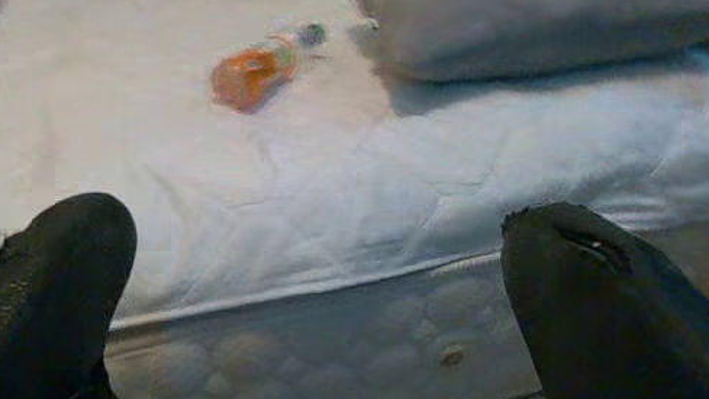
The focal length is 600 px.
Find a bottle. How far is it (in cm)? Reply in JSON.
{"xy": [245, 76], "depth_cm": 62.8}
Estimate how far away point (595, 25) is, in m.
0.57
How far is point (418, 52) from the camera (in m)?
0.56
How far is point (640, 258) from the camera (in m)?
0.07
